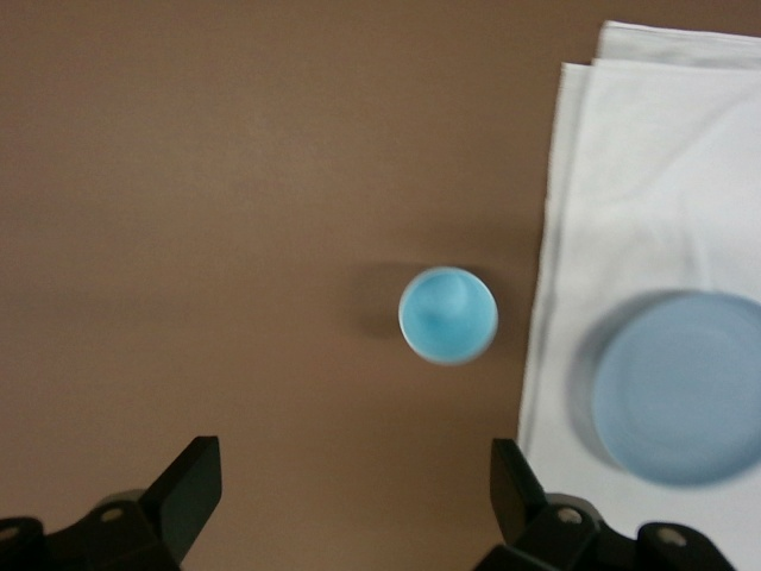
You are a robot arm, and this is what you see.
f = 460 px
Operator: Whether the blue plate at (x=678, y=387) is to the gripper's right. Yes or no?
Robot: Yes
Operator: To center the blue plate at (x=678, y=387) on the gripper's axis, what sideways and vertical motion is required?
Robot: The gripper should go 0.299 m to the right and 0.057 m down.
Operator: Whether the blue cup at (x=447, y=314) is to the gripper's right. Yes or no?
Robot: Yes
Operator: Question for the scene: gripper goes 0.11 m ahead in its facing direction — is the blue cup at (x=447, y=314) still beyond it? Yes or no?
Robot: Yes
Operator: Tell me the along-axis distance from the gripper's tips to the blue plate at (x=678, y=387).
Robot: 0.281 m from the fingertips.
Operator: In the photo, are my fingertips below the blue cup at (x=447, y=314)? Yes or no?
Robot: Yes.
